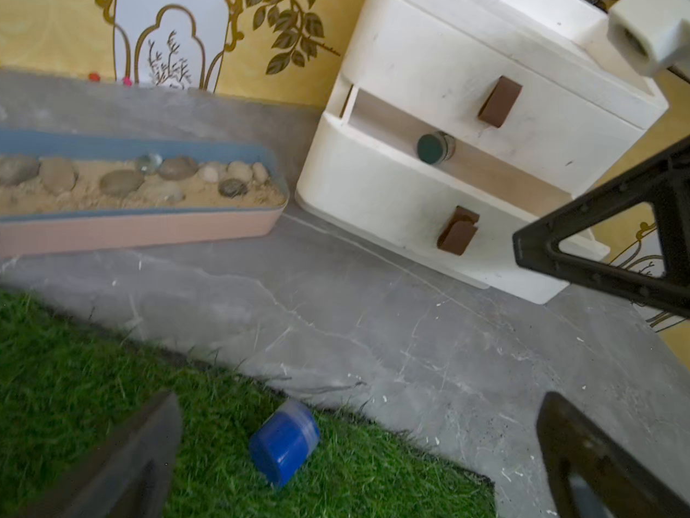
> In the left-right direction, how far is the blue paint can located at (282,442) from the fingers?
Left 4.3 cm.
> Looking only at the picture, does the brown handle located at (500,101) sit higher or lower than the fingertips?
Higher.
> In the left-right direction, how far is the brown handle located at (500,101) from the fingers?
Right 12.4 cm.
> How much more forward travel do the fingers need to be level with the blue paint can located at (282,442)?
About 7.5 cm.
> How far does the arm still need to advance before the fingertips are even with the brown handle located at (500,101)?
About 24.7 cm.
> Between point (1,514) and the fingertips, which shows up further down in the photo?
Point (1,514).
